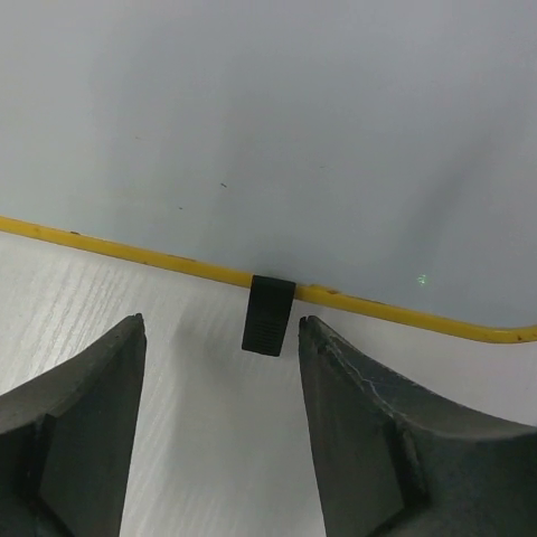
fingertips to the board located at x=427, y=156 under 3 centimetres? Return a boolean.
False
